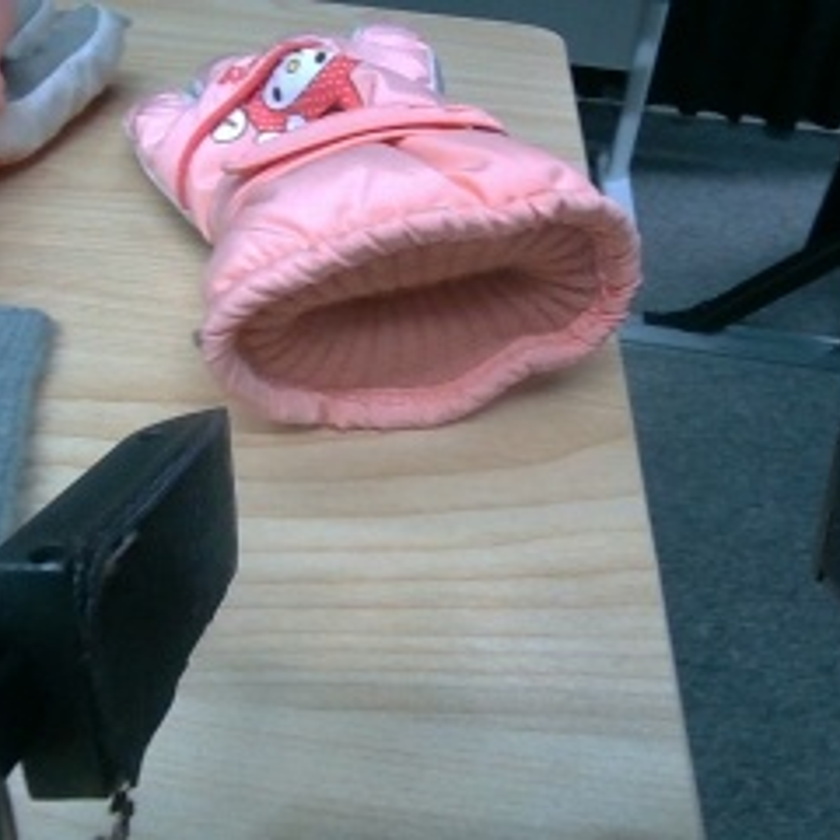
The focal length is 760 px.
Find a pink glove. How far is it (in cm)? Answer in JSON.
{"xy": [421, 267], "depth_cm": 15.4}
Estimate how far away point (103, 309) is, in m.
0.206
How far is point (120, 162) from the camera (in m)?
0.271
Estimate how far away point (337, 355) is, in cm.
17.0
